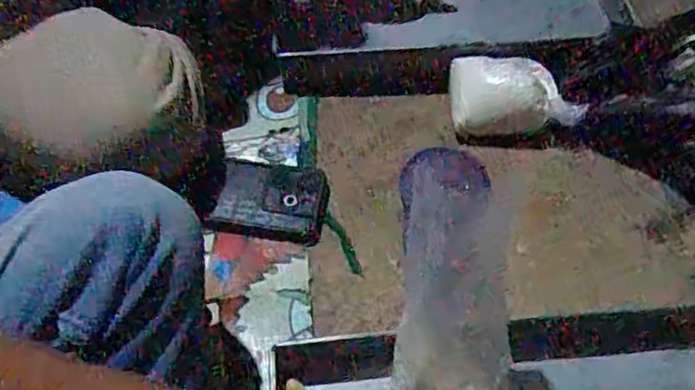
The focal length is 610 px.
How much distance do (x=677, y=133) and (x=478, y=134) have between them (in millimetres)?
190

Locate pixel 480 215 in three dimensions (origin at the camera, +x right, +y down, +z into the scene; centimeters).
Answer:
(13.8, 2.1, 63.3)

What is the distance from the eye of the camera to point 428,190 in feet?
2.018

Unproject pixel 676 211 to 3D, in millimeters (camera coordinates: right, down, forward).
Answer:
(322, 16, 602)

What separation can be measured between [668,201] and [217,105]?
465 millimetres

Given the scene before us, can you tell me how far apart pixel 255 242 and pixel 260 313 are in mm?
76

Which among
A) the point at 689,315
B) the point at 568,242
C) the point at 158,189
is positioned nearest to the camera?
the point at 158,189

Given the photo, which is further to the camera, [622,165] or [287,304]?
[622,165]

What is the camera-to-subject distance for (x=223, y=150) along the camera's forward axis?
2.133 feet

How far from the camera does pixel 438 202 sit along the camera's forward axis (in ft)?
2.033

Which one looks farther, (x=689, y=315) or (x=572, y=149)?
(x=572, y=149)

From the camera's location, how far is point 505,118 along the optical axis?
2.127 feet

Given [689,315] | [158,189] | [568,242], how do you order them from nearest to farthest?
[158,189] → [689,315] → [568,242]

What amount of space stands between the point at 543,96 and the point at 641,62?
0.097 m

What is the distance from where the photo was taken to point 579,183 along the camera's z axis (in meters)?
0.635

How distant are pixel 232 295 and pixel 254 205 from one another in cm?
9.7

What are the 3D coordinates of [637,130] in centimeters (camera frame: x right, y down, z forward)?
(29.1, -6.5, 61.5)

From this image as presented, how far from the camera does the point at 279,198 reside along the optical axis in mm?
609

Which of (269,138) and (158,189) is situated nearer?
(158,189)

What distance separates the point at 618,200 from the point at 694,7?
0.639ft

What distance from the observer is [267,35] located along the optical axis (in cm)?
62.5

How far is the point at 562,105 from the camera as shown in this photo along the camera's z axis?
2.074 ft

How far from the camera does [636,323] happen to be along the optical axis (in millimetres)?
542
